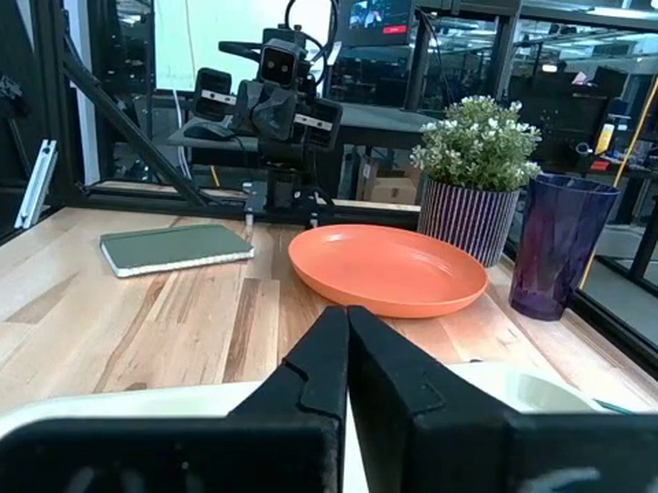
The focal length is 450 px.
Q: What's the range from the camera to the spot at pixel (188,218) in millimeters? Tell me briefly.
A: That's 733 mm.
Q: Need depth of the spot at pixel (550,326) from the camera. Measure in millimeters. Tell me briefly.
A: The spot at pixel (550,326) sits about 521 mm away.
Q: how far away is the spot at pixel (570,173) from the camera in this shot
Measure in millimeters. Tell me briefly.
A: 2438 mm from the camera.
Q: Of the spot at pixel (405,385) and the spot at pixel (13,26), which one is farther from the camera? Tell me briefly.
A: The spot at pixel (13,26) is farther.
